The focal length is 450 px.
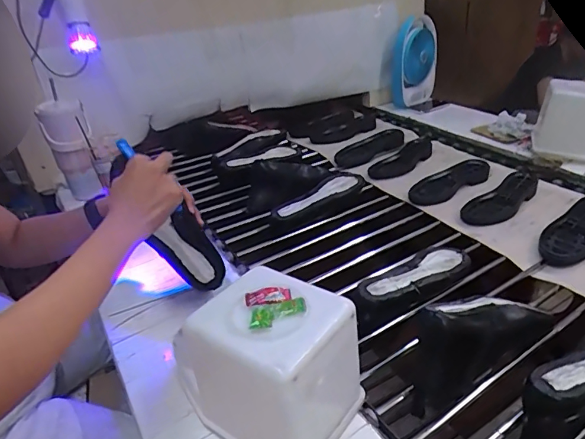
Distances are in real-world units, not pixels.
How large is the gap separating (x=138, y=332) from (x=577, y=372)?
2.044ft

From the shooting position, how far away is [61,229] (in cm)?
87.0

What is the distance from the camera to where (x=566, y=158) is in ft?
3.69

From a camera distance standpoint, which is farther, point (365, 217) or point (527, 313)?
point (365, 217)

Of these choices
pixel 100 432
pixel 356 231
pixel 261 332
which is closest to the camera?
pixel 261 332

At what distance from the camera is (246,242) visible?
101.7cm

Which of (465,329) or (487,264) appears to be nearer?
(465,329)

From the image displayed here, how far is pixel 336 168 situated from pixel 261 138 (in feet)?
0.87

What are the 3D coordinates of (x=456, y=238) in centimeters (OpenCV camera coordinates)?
(34.8, 4.1, 93.1)

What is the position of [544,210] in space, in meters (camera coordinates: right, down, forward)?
(0.567, -0.021, 0.975)

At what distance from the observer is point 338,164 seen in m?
1.35

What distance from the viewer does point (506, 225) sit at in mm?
954

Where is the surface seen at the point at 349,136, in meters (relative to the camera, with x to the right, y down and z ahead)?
(0.199, -0.291, 1.567)

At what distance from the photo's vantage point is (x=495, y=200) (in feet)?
3.38

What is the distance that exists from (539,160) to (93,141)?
44.59 inches

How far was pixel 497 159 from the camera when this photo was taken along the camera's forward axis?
127.3 centimetres

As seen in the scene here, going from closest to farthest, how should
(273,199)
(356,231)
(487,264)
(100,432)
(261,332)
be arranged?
(261,332) < (100,432) < (487,264) < (356,231) < (273,199)

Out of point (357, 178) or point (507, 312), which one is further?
point (357, 178)

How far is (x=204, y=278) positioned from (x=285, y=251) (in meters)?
0.27

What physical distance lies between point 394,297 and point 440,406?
0.18m

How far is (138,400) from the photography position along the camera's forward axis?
60.9 centimetres

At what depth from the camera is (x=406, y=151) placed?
52.41 inches

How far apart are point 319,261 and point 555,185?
67.1cm
